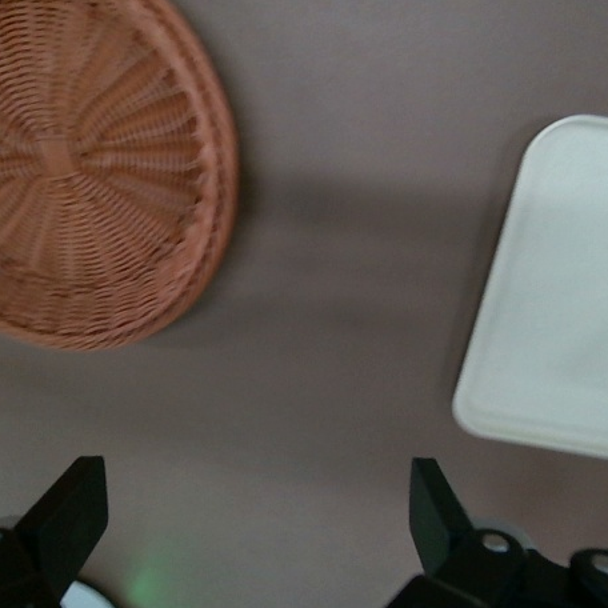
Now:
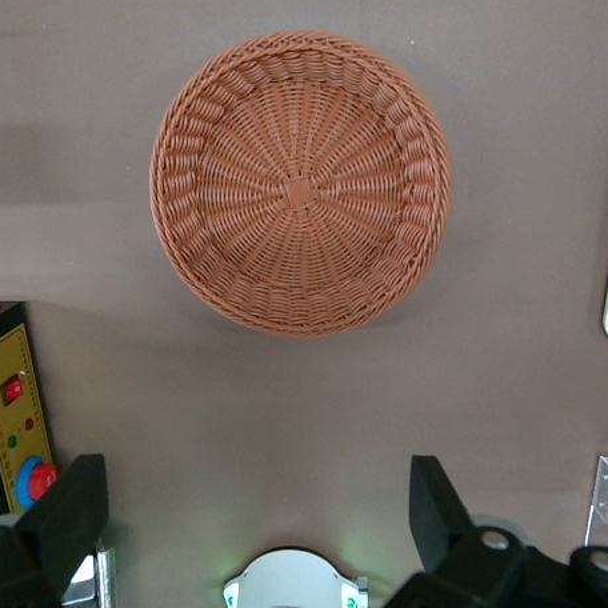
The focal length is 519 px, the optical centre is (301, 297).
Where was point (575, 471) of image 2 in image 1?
[403, 560]
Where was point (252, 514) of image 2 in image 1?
hidden
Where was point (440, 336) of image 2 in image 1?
[247, 373]
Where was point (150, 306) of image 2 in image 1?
out of view
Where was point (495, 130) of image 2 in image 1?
[333, 115]
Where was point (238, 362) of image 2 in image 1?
[2, 354]
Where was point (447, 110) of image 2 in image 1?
[268, 75]
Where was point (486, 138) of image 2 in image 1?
[320, 124]
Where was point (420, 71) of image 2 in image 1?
[234, 12]
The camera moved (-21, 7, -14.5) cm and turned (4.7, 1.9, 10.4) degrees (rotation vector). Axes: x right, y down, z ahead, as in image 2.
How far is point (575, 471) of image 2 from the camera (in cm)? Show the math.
Match in image 1: (403, 560)
Lens distortion: small
With the camera's turn undone = (403, 560) rotated by (-4.7, -1.9, -10.4) degrees = (441, 591)
Parallax in x = 441 - 575 = -134 px
Pixels from centre = 441 - 301 = 140 px
Depth = (focal length · move right - pixels from centre · move ahead) / parallax = (519 · (-21) - 140 · (-14.5)) / (-134) = (-10899 - (-2030)) / (-134) = -8869 / (-134) = 66.2 cm
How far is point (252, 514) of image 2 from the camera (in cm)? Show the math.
Match in image 1: hidden, so can't triangulate
Depth ≈ 69.4 cm
